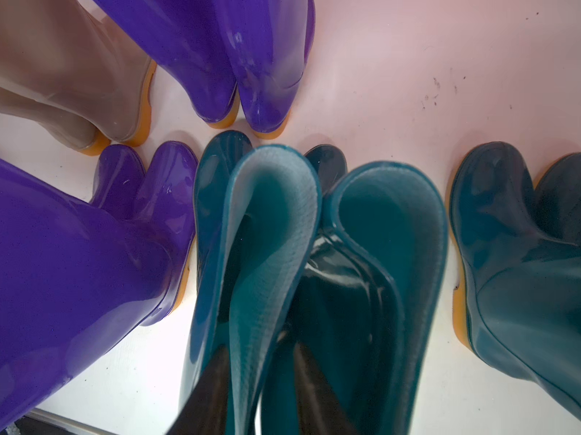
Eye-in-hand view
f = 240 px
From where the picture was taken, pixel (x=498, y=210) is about 30.3 cm away.
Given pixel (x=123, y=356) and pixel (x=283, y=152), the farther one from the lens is pixel (x=123, y=356).
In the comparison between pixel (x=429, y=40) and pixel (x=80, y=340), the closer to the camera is pixel (x=80, y=340).
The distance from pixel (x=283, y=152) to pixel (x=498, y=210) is 31.9 cm.
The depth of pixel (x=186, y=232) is 33.5 cm.
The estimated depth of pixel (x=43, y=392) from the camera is 14.6 cm.
